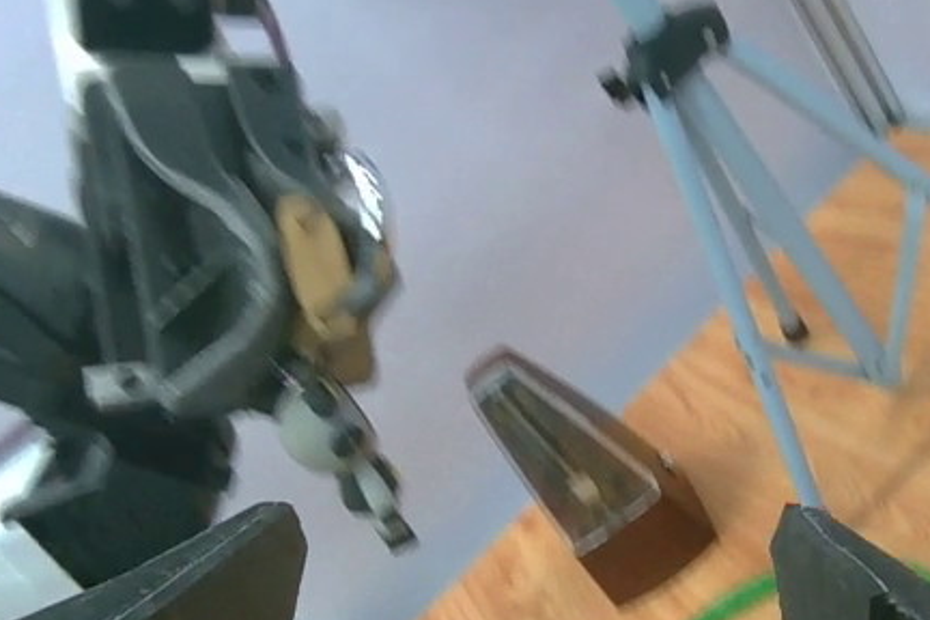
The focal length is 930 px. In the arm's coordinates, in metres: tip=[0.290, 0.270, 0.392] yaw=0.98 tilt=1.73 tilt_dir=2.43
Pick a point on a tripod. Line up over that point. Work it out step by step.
Tripod: at (677, 33)
Going straight down, the gripper lands: below the picture
Error right in the picture ≈ 0.030 m
Error up in the picture ≈ 0.388 m
Picture right, in the arm's axes = (cos(yaw), sin(yaw)) = (cos(0.98), sin(0.98)) = (0.557, 0.830)
Picture up, in the arm's axes = (-sin(yaw), cos(yaw)) = (-0.830, 0.557)
Move = error right · picture right + error up · picture up = 0.030 · (0.557, 0.830) + 0.388 · (-0.830, 0.557) = (-0.305, 0.241) m
Goal = tip + move = (0.290, 0.270) + (-0.305, 0.241) = (-0.015, 0.511) m
Length of the move = √((-0.305)² + 0.241²) = 0.389 m
Lined up before the move (within 0.02 m)? 0.389 ≥ 0.02, so no
